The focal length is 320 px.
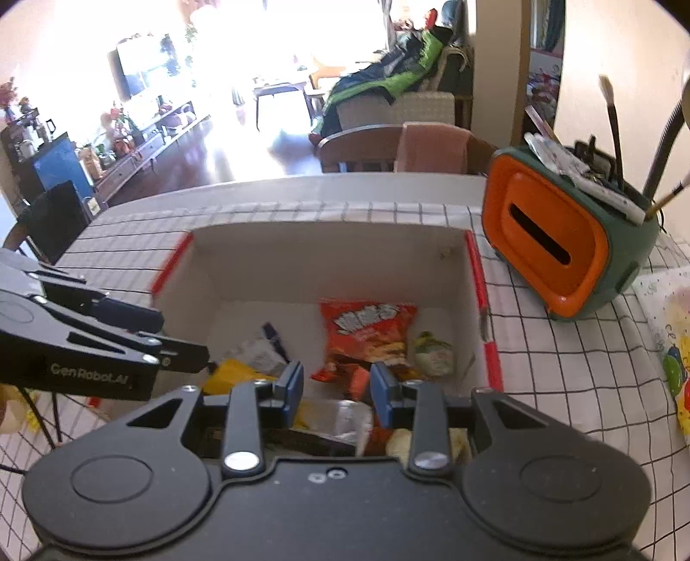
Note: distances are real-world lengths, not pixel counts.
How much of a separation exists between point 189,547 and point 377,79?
6.775 feet

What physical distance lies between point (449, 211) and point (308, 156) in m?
2.329

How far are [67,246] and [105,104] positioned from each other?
239.7cm

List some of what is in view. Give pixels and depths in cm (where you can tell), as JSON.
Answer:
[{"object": "yellow packet", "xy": [233, 376]}, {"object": "orange chip bag", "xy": [367, 332], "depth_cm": 28.8}, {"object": "green-and-white snack", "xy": [434, 356], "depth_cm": 27.9}, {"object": "open cardboard box", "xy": [324, 268], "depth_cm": 31.6}, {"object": "orange-and-green desk organizer", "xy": [552, 255], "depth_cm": 27.5}]

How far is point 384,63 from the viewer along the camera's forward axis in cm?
169.9

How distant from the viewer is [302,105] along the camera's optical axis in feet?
10.853

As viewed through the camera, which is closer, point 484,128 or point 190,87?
point 484,128

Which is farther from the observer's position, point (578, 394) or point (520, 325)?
point (520, 325)

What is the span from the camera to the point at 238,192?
56.7 cm

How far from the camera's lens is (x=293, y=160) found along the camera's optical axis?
2492 mm

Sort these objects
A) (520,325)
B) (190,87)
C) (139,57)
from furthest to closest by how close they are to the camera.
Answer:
(190,87) → (139,57) → (520,325)

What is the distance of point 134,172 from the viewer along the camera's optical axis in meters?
2.413

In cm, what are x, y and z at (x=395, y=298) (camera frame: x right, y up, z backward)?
(5.9, -0.6, -32.8)

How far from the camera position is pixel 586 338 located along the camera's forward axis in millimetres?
282

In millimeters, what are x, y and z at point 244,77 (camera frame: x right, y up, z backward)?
(-1299, 2986, -3611)

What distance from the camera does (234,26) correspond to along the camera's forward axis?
3052mm

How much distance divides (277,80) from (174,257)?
3.451 metres

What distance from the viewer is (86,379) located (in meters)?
0.087
